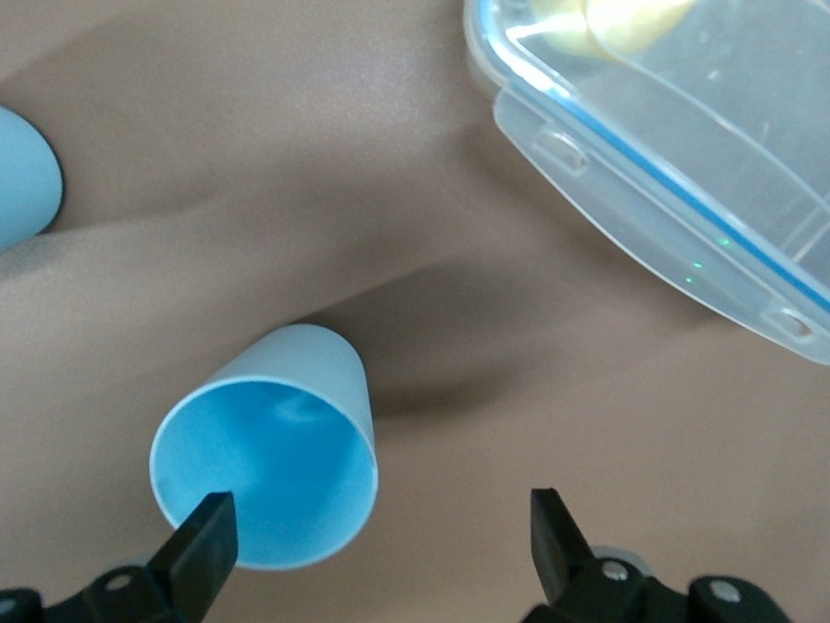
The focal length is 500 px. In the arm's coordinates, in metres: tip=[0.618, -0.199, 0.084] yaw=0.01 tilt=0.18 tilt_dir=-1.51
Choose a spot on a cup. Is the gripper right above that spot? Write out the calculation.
Cup: at (275, 431)
Going straight down, the gripper lands at: (392, 379)
Offset right in the image ≈ -0.054 m
Offset up in the image ≈ -0.015 m
Image right, in the arm's axes = (cos(yaw), sin(yaw)) = (cos(0.01), sin(0.01)) = (1.000, 0.010)
Image up, in the arm's axes = (-sin(yaw), cos(yaw)) = (-0.010, 1.000)
Move = offset right × image right + offset up × image up = -0.054 × (1.000, 0.010) + (-0.015) × (-0.010, 1.000) = (-0.054, -0.016) m
Target = tip + move = (0.618, -0.199) + (-0.054, -0.016) = (0.564, -0.215) m
Distance to move = √((-0.054)² + (-0.016)²) = 0.056 m
Lined up (within 0.02 m)? 0.056 ≥ 0.02, so no
